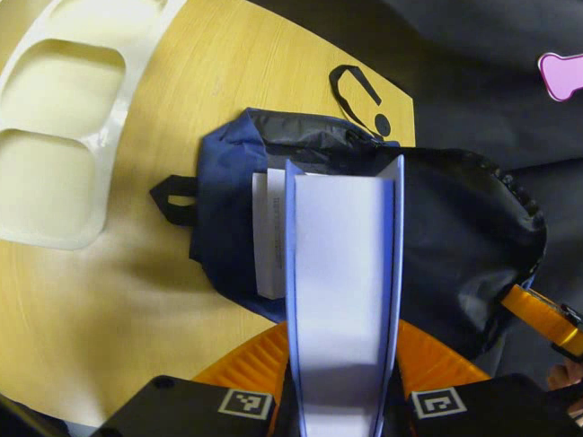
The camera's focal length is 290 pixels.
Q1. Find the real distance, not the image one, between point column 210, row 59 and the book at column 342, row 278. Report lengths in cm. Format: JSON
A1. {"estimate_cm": 38.6}

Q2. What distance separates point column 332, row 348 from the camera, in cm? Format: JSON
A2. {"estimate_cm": 9.8}

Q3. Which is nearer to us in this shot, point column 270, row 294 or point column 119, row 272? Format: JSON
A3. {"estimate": "point column 119, row 272"}

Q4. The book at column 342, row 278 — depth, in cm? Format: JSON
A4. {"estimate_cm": 9.7}

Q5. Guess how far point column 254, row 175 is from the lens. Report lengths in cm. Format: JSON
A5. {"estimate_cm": 34.4}

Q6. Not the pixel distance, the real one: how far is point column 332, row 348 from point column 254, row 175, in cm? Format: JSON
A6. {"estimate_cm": 27.8}

